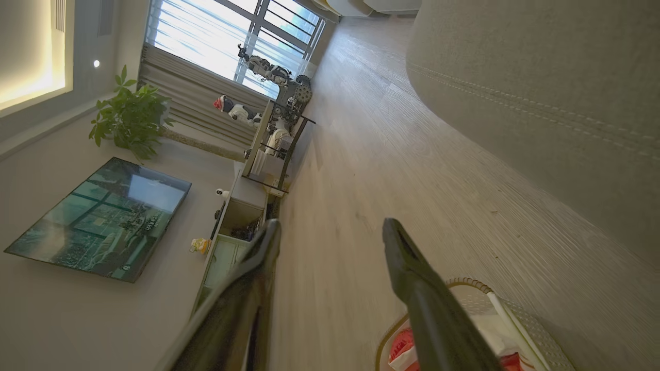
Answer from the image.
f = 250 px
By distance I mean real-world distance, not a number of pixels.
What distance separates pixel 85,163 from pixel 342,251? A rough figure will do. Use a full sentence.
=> From pixel 85,163 to pixel 342,251 it is 3.0 m.
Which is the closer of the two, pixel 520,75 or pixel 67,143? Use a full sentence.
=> Measured from the camera, the closer of pixel 520,75 and pixel 67,143 is pixel 520,75.
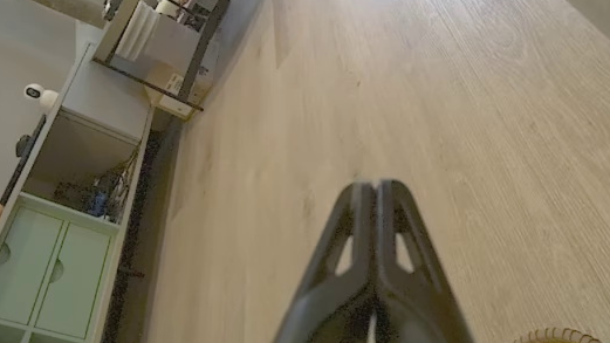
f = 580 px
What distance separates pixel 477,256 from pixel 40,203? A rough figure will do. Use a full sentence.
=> From pixel 477,256 to pixel 40,203 it is 1.6 m.
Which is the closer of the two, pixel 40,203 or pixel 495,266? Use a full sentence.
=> Measured from the camera, the closer of pixel 40,203 and pixel 495,266 is pixel 495,266.
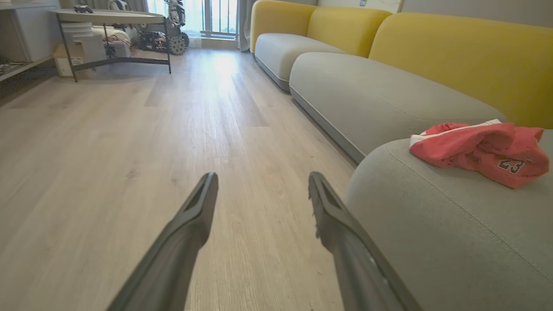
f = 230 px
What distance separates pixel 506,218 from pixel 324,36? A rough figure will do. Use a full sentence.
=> From pixel 506,218 to pixel 324,36 it is 2.4 m.
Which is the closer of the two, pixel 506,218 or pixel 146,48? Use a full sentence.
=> Measured from the camera, the closer of pixel 506,218 and pixel 146,48 is pixel 506,218.
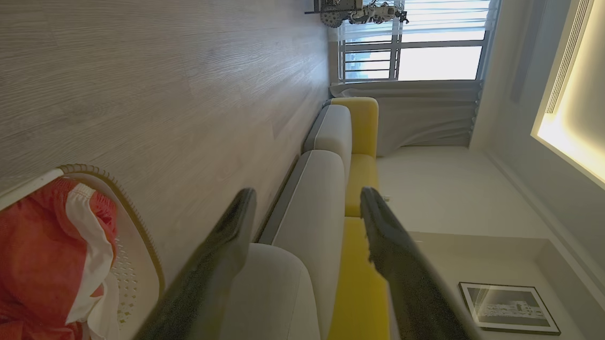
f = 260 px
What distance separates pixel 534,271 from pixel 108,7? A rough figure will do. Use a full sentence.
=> From pixel 534,271 to pixel 108,7 it is 3.4 m.
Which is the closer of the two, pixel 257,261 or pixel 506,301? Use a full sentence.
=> Measured from the camera, the closer of pixel 257,261 and pixel 506,301 is pixel 257,261.
